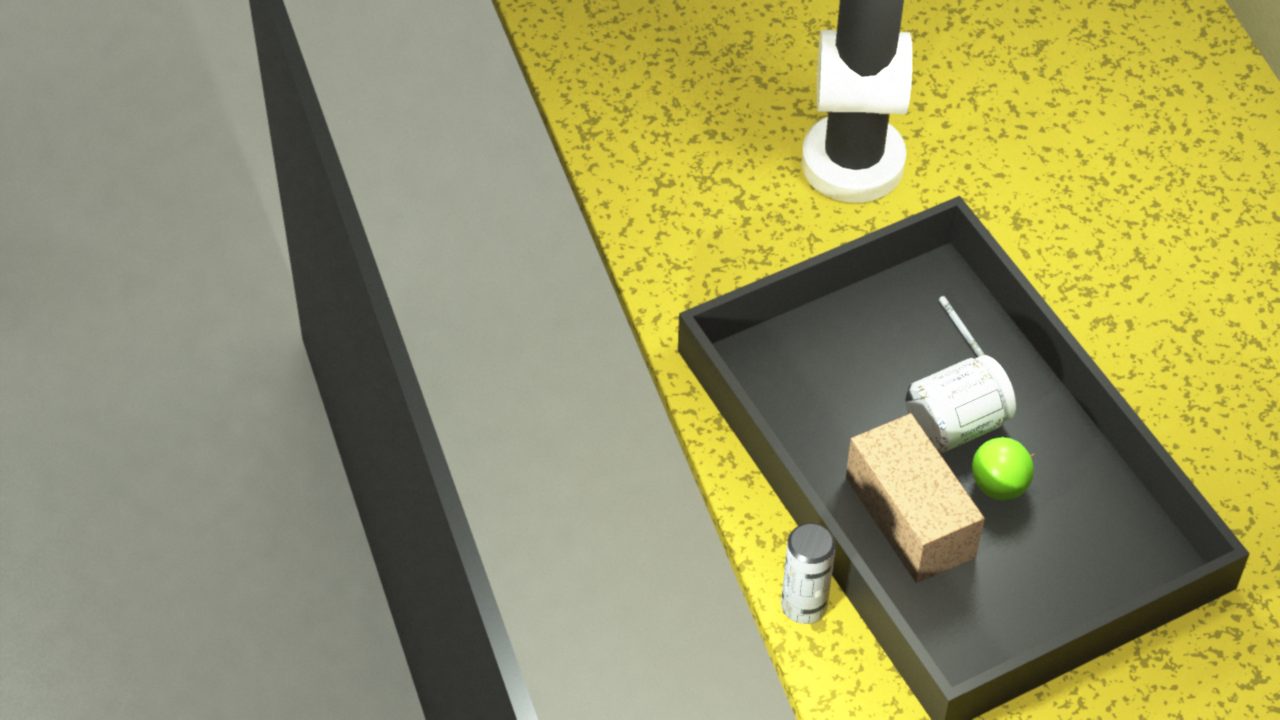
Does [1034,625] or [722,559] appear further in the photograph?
[722,559]

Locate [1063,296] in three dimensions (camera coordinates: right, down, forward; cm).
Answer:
(52.8, -7.9, 314.0)

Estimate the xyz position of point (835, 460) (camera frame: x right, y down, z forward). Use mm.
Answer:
(231, 119, 2982)

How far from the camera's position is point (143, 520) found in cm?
374.5

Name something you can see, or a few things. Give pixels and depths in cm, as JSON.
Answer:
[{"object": "pencil", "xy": [961, 326], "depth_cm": 309.6}, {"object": "jar", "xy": [961, 402], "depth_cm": 293.2}]

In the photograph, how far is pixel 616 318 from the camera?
3.986 m

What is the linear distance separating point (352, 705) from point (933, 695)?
1101mm

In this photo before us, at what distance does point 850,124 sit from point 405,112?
1.285 metres

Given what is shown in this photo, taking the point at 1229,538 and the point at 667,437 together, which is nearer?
the point at 1229,538

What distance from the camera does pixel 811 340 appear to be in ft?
10.139

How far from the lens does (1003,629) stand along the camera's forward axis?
284.4 cm

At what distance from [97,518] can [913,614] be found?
1.430 metres

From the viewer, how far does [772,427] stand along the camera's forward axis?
301.0cm

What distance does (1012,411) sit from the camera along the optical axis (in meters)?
2.969

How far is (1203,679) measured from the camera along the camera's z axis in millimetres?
2811

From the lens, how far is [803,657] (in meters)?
2.822

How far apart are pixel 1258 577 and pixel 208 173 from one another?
1.986 metres

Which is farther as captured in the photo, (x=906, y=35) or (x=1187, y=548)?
(x=906, y=35)
